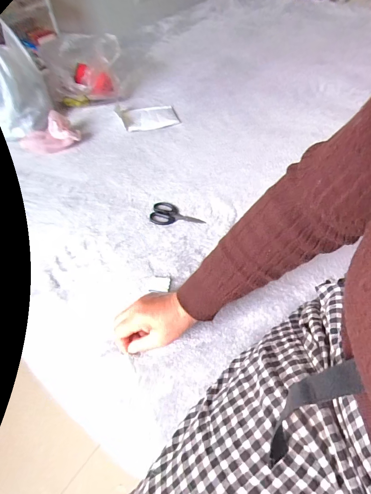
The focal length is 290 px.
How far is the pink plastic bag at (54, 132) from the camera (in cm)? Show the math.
Edge pixels: (29, 150), (65, 116)
Actual size ~ 12.8 cm
Size in pixels = sqrt((65 - 29)**2 + (150 - 116)**2) = 50 px
Distance from the camera = focal length * actual size / size in pixels = 290 * 12.8 / 50 = 74.2 cm
